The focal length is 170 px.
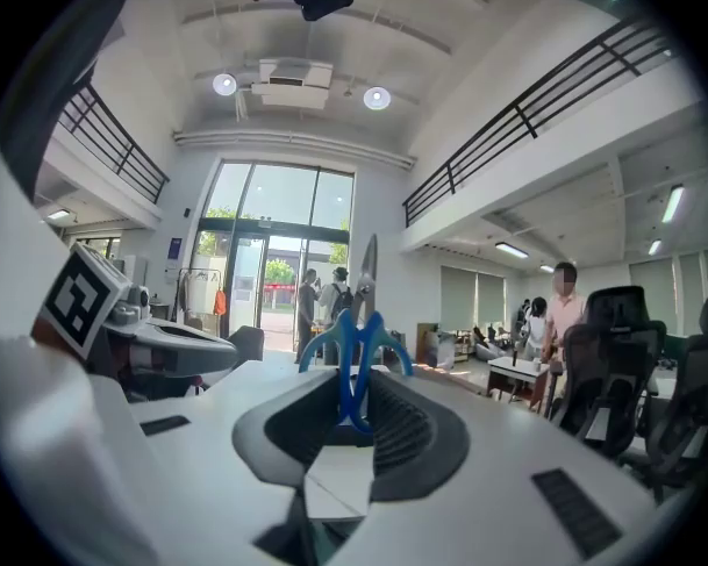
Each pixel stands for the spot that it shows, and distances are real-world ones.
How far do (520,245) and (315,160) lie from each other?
5.042 metres

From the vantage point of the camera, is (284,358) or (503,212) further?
(284,358)

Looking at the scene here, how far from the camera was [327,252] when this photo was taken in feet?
12.340

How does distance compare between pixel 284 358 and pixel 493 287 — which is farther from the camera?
pixel 493 287

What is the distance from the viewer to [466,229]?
2841mm

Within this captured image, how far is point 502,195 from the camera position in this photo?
1479 millimetres

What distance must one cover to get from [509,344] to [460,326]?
87.90 inches

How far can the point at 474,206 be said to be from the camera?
1.879m

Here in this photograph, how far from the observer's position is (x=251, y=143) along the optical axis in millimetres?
3118

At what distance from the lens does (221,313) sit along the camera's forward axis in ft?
8.945

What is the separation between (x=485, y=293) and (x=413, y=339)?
114.26 inches

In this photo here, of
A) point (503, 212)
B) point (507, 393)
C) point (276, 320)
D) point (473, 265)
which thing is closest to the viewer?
point (507, 393)

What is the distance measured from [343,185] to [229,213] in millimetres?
2718

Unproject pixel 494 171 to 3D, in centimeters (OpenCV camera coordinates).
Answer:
(164.8, -132.4, 151.6)

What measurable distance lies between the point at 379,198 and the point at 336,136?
1.849 metres

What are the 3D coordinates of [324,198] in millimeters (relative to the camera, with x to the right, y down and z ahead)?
(-685, -1986, 3848)

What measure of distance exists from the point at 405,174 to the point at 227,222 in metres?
4.428

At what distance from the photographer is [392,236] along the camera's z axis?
385.7cm

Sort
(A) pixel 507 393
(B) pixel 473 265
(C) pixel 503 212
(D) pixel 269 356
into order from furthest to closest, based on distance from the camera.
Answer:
(B) pixel 473 265 → (D) pixel 269 356 → (C) pixel 503 212 → (A) pixel 507 393

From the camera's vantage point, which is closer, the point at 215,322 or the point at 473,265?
the point at 215,322

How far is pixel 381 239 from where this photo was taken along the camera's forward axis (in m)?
3.791

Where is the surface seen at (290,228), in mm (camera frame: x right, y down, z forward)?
(-1367, -1166, 3545)

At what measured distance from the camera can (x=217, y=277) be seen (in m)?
3.000
